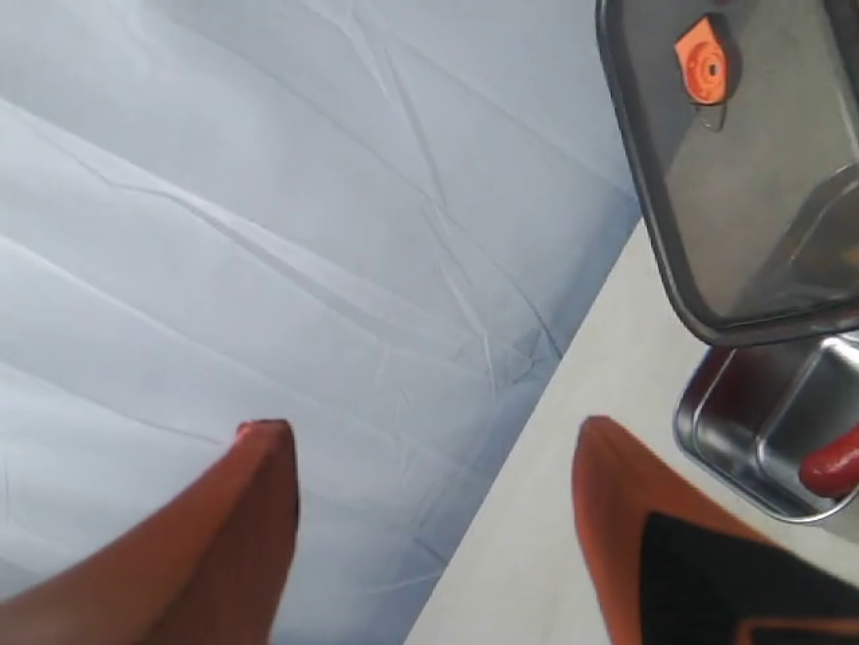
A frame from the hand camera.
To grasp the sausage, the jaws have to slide right.
